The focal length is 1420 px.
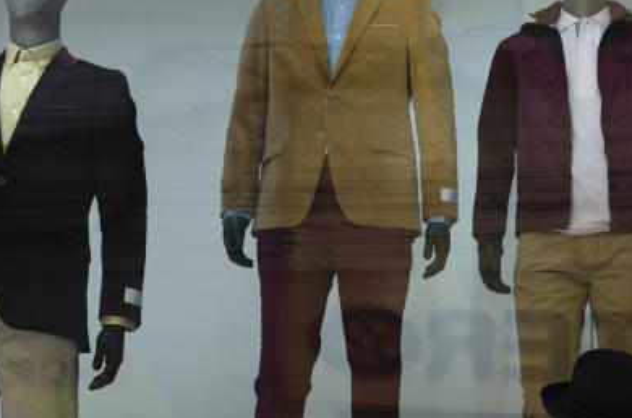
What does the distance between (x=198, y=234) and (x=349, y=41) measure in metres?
0.64

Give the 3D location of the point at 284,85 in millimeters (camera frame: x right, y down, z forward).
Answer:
(-84, -324, 3726)

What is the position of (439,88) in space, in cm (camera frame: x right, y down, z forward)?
(32, -31, 371)

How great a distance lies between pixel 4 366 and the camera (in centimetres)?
358

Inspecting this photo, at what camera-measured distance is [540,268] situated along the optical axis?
142 inches

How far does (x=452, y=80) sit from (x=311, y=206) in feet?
1.60

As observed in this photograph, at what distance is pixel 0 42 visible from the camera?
3758 millimetres

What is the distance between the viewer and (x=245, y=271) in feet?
12.0

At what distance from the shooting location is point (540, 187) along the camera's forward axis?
3631 millimetres

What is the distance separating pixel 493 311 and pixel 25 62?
1388 mm

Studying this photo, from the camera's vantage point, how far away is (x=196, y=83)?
3740 mm

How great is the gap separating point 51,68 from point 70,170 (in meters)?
0.29

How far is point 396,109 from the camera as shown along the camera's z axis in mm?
3703

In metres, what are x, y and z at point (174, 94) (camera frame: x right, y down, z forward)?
(-0.37, -0.30, 3.73)

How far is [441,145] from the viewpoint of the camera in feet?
12.1

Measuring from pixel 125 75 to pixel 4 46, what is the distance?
1.12 feet

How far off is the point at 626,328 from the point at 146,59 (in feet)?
4.59

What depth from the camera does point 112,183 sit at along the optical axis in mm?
3684
